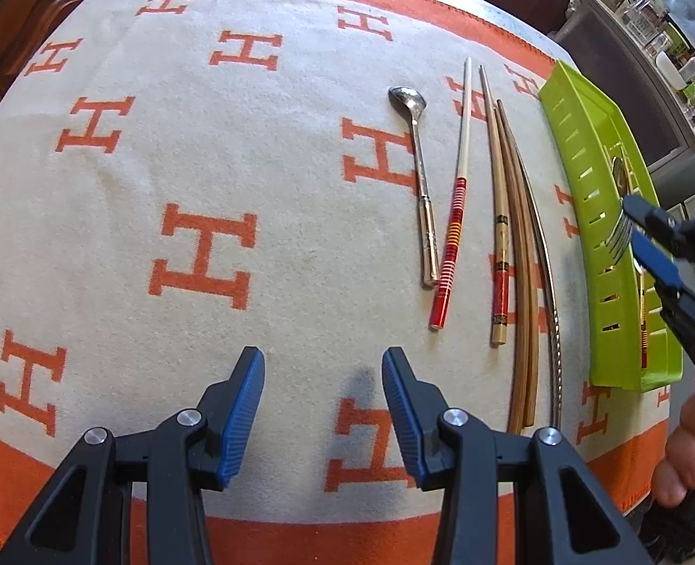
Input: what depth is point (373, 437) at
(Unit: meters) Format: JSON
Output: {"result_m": 0.138}
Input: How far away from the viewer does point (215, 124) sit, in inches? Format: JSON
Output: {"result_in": 6.1}
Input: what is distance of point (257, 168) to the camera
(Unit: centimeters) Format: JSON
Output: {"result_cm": 15.4}
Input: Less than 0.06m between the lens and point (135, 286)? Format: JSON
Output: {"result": false}
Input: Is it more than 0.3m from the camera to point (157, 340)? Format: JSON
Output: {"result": false}
